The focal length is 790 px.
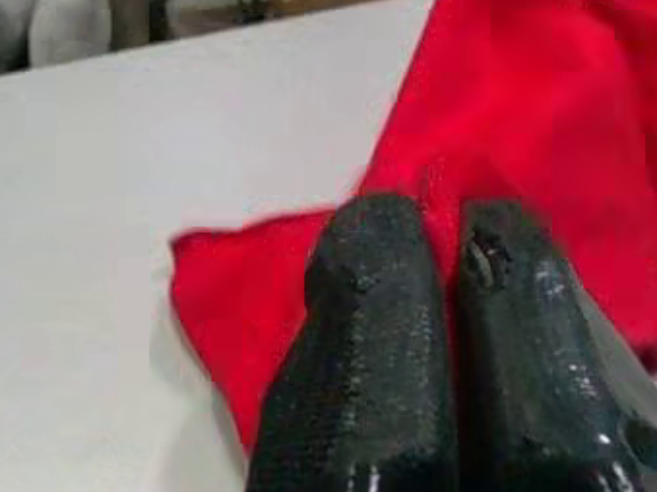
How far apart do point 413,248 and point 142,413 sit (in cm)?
27.5

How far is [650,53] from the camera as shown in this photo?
1.011ft

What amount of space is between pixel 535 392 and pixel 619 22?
0.286 metres

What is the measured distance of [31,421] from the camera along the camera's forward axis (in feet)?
1.105

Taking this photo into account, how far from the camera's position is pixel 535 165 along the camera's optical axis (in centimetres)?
23.8

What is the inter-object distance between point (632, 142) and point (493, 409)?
9.35 inches

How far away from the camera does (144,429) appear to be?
322mm

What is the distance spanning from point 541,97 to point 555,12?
5.3 cm

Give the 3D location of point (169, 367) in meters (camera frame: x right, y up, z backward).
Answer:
(-0.066, -0.051, -0.350)

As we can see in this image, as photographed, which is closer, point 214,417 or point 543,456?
point 543,456

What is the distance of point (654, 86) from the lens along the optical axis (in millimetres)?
308

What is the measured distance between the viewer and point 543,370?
0.064 m

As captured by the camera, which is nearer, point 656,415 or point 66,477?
point 656,415

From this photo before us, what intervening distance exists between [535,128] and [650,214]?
0.064 m

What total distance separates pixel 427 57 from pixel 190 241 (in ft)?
0.647

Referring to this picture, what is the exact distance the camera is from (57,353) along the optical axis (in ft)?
1.213

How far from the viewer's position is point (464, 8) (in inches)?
10.69

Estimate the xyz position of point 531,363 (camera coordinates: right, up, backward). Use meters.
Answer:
(0.017, -0.009, -0.065)

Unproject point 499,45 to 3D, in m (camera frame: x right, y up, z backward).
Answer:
(0.060, 0.070, -0.272)

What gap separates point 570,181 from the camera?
0.814 ft
